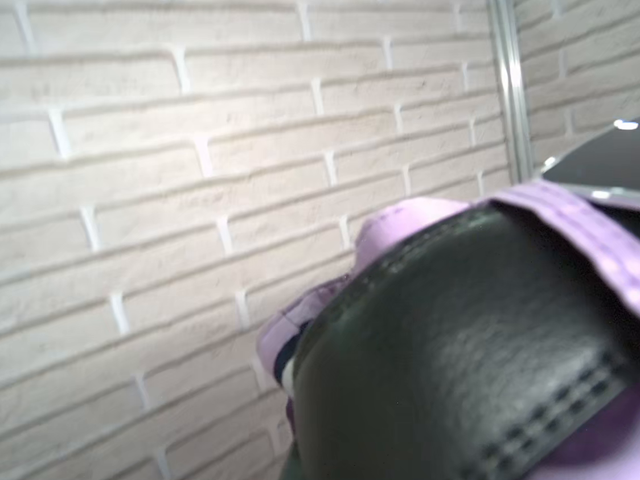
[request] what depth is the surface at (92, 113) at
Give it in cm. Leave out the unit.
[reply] 46.2
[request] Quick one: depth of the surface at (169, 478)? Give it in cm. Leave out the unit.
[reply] 48.5
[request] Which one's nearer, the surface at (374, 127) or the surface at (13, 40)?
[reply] surface at (13, 40)
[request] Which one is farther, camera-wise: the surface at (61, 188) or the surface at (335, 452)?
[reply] surface at (61, 188)
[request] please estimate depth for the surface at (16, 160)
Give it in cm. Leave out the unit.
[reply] 43.0
